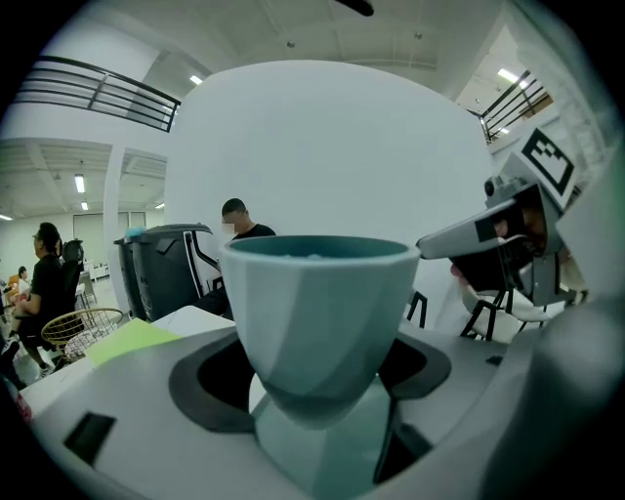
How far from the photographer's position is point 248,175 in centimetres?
120.3

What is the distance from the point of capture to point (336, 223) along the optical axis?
1067 millimetres

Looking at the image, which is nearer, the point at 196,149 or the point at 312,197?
the point at 312,197

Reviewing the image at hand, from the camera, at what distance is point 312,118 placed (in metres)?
0.980

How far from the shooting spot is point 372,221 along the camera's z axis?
3.275 ft

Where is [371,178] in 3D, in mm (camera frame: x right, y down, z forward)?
(416, -517, 952)

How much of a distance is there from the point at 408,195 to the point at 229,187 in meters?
1.560

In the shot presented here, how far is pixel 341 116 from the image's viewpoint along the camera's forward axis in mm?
921

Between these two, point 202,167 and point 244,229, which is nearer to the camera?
point 244,229

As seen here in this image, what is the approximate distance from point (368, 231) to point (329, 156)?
0.640m

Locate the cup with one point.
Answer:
[317,312]

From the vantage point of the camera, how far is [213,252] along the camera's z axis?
3.962 feet

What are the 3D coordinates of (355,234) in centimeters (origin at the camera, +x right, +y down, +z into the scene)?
(31.0, -11.2, 104.4)

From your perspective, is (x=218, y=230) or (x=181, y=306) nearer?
(x=181, y=306)

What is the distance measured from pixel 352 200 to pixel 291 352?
107.1cm

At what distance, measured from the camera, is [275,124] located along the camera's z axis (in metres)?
1.066

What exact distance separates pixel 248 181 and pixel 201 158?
891mm

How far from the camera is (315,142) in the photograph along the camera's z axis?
100.8 cm
